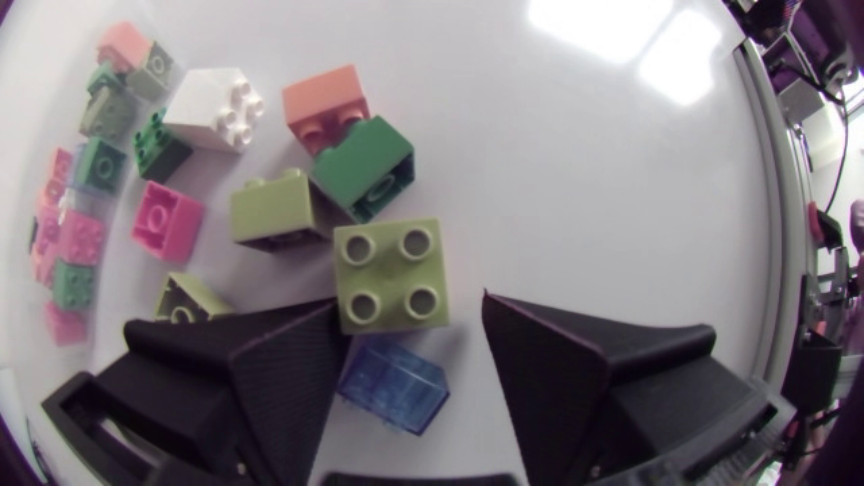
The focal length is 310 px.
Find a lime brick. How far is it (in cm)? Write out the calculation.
Pixel: (389, 276)
Opposite edges: (386, 221), (395, 330)
Size in the image = sqrt((395 - 386)**2 + (330 - 221)**2) = 109 px
Actual size ~ 3.0 cm
Depth = focal length * actual size / size in the image = 310 * 3.0 / 109 = 8.5 cm
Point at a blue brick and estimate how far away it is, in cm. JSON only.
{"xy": [392, 385], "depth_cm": 8.4}
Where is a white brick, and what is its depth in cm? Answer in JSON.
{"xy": [222, 110], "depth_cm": 10.8}
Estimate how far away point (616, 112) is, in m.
0.14
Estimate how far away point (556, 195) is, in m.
0.13
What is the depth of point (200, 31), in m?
0.16
